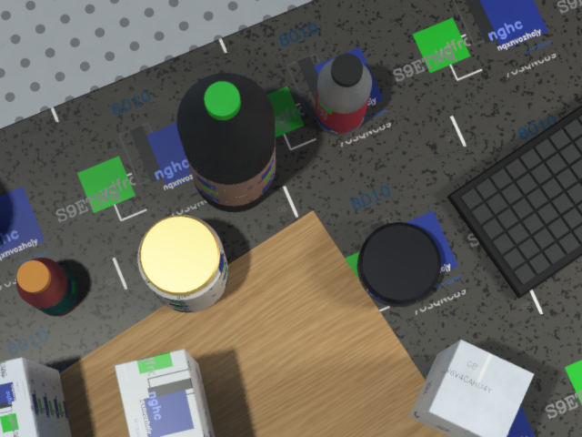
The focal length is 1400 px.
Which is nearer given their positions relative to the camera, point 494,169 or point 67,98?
point 494,169

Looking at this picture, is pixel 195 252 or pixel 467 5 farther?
pixel 467 5

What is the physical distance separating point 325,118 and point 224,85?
27.5 centimetres

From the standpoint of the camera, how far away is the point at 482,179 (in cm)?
147.2

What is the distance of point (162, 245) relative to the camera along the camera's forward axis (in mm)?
1322

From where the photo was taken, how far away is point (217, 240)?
1341mm

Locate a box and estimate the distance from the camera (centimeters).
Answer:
(471,393), 125.3 centimeters

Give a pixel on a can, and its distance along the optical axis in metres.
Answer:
(398,264), 1.434 metres

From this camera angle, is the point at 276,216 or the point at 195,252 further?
the point at 276,216

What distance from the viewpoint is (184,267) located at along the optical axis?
1.319 meters

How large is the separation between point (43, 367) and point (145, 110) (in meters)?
0.308

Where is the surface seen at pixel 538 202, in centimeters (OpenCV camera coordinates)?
(25.9, -1.7, 146.5)

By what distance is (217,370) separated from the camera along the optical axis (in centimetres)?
145.0

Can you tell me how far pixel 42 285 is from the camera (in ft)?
4.321

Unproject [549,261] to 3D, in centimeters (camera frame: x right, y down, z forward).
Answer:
(26.9, 4.5, 145.8)

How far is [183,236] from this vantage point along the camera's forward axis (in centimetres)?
132.3

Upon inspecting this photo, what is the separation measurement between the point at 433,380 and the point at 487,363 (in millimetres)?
107

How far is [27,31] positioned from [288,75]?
3.448ft

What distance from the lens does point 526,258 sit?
145.5cm
